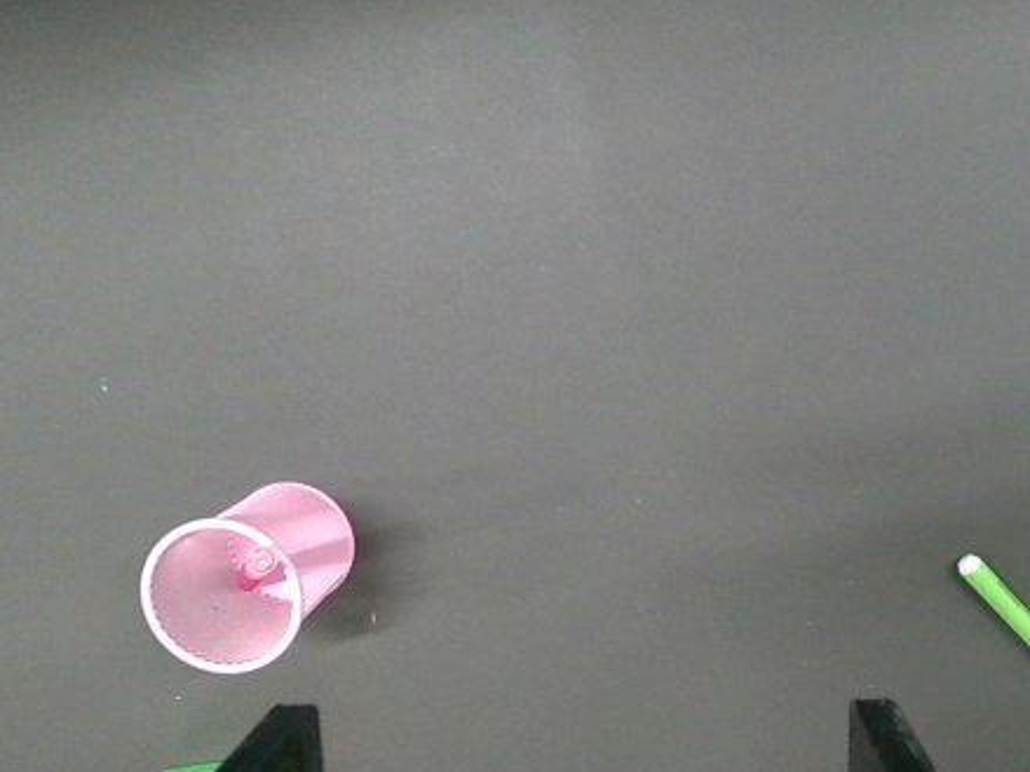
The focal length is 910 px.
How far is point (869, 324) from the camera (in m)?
0.556
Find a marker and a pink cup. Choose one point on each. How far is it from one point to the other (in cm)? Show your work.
Marker: at (979, 576), depth ~ 57.1 cm
Pink cup: at (233, 580), depth ~ 57.2 cm
Offset across the image ~ 47.1 cm
Depth offset = 57.2 - 57.1 = 0.1 cm
Distance = sqrt(offset across the image**2 + depth offset**2) = sqrt(47.1**2 + 0.1**2) = 47.1 cm
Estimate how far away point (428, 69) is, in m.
0.535
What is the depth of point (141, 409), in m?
0.578
